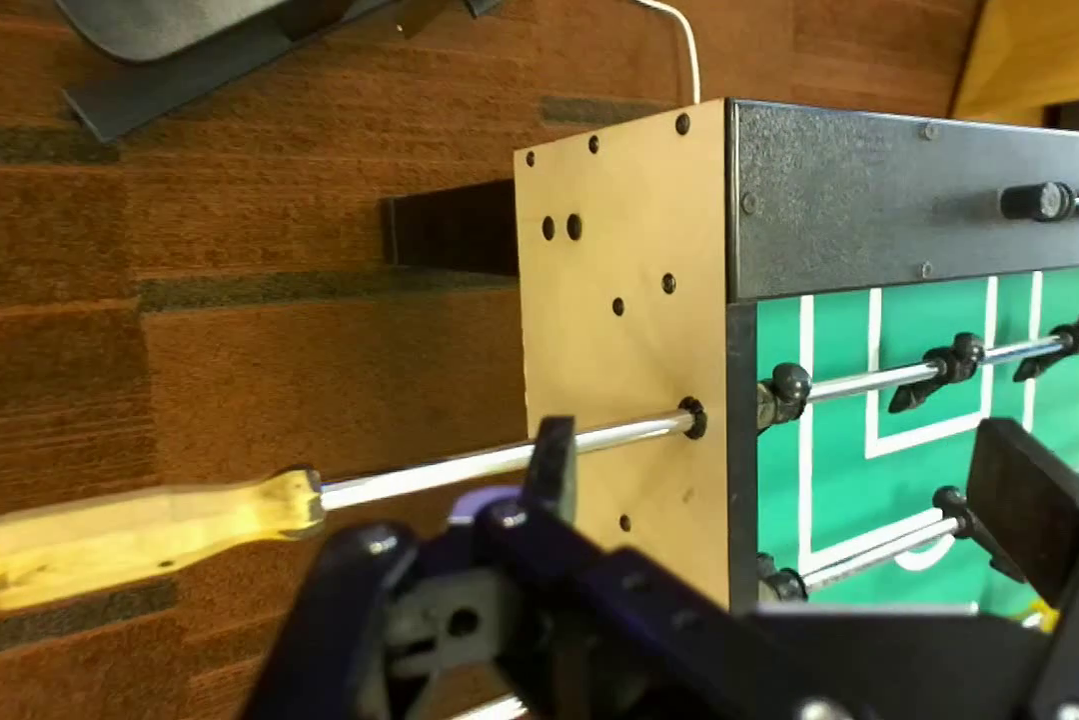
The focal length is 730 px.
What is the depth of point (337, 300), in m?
1.195
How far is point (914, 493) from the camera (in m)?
0.790
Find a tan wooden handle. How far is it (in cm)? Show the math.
Location: (71, 548)
Endpoints: (143, 490), (160, 574)
Apparent size = sqrt((160 - 143)^2 + (574 - 490)^2) = 86 px
Actual size: about 3.7 cm
Distance = focal length * actual size / apparent size = 730 * 3.7 / 86 = 31.4 cm
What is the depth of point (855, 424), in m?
0.721
